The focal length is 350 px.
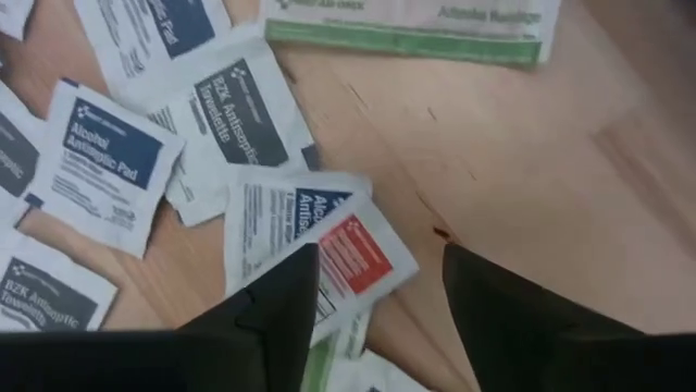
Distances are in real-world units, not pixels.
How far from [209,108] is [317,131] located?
0.038 metres

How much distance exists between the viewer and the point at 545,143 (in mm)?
106

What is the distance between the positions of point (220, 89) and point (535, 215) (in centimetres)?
11.0

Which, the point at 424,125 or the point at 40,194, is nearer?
the point at 424,125

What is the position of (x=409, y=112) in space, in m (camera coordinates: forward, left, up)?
(0.112, -0.020, 0.027)

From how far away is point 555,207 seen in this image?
0.107m

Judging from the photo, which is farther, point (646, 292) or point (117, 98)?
point (117, 98)

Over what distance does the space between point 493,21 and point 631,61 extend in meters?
0.041

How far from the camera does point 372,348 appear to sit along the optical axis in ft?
0.389

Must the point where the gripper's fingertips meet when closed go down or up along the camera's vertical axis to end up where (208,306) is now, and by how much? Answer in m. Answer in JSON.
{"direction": "down", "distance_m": 0.021}

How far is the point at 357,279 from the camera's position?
0.116 meters

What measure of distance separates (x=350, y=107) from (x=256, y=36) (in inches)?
1.57

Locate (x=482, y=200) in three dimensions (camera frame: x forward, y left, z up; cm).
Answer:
(11.0, -4.2, -0.1)

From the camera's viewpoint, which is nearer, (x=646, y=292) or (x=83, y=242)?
(x=646, y=292)

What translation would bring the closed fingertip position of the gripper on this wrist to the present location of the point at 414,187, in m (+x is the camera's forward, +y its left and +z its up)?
(0.004, -0.011, 0.021)

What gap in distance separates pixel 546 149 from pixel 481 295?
0.053 m

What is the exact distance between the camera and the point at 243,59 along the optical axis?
118 millimetres

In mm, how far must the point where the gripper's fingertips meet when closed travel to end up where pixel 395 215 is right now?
15

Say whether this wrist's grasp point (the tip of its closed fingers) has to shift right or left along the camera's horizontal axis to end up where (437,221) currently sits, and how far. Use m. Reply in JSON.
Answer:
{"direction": "right", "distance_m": 0.018}

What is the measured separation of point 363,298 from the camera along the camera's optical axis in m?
0.116

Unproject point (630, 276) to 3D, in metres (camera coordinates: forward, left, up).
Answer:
(0.105, -0.085, -0.024)

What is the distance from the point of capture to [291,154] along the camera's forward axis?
0.117 metres

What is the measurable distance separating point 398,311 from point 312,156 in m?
0.058

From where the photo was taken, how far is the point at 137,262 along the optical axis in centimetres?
13.0

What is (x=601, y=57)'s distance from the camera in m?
0.102
